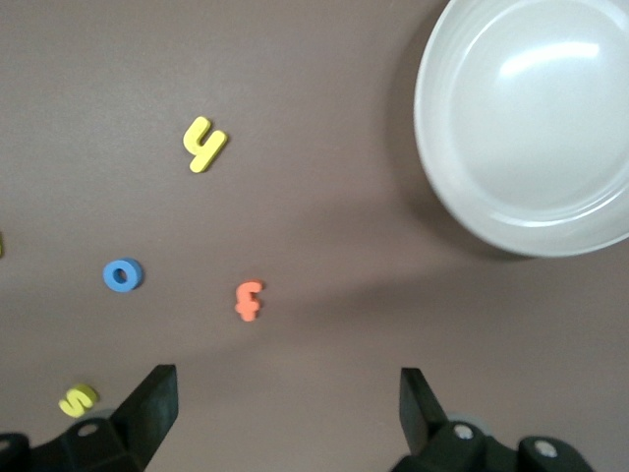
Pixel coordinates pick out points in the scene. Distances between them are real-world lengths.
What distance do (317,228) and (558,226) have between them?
17.0 centimetres

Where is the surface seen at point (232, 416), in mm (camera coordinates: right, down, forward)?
(-69, 146, 310)

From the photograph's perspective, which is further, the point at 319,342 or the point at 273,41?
the point at 319,342

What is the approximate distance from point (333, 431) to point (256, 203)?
0.197 m

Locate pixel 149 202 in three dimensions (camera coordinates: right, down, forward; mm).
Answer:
(-121, -26, 274)

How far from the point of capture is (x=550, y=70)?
0.251 meters

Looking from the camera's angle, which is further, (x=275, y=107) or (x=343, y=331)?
(x=343, y=331)

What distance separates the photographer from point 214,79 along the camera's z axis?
25.7cm

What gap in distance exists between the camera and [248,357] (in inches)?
11.78

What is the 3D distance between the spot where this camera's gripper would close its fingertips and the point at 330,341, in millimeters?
136

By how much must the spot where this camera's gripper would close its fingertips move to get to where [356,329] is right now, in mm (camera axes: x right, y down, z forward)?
(41, 12, 130)

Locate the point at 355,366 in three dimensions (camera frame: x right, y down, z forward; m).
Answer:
(0.030, 0.102, 0.300)

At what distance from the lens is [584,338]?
0.295 meters

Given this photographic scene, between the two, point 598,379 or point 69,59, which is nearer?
point 69,59

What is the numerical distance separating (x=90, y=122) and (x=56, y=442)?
22.8cm

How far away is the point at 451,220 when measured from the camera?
27.7 centimetres

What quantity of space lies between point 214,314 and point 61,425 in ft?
0.541

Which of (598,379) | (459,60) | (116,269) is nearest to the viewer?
(459,60)

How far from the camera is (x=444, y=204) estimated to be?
0.274 metres

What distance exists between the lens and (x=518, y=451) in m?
0.099

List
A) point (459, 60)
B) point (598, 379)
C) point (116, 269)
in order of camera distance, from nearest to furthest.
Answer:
point (459, 60), point (116, 269), point (598, 379)

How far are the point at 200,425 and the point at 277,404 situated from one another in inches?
2.66

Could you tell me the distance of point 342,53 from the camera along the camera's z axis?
25.4cm

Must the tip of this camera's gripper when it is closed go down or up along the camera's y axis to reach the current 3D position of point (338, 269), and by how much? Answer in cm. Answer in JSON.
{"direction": "up", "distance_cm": 3.6}

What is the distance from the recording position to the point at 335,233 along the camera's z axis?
0.915 feet

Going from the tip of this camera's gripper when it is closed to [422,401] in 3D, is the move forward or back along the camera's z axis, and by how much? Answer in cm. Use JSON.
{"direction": "back", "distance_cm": 4.3}

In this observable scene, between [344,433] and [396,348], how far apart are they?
0.282 ft
